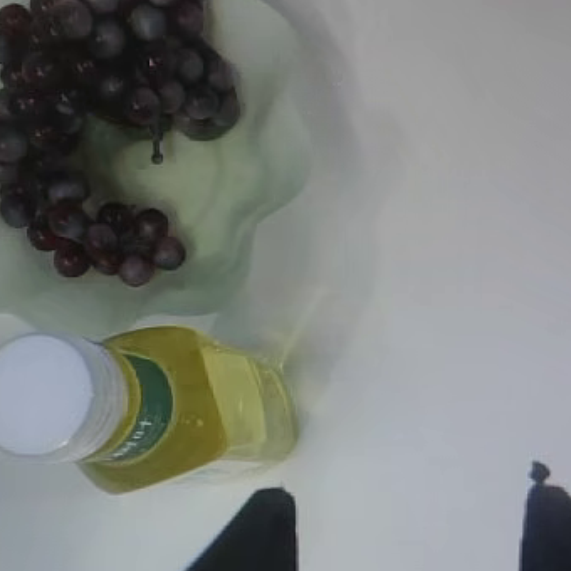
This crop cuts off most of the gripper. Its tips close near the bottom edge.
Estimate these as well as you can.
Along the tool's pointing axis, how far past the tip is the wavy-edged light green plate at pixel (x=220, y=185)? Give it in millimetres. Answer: 369
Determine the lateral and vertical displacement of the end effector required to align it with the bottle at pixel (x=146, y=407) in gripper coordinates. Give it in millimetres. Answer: left 88, down 54
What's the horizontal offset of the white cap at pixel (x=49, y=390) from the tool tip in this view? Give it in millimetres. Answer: left 108
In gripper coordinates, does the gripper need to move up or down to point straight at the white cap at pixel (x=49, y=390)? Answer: down
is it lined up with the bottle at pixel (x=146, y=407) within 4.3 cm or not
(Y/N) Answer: N
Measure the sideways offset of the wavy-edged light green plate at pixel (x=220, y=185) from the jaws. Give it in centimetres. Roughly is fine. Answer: left 10
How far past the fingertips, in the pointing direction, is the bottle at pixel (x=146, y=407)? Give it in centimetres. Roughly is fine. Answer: 16
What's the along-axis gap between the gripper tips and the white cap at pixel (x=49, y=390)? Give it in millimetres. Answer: 128
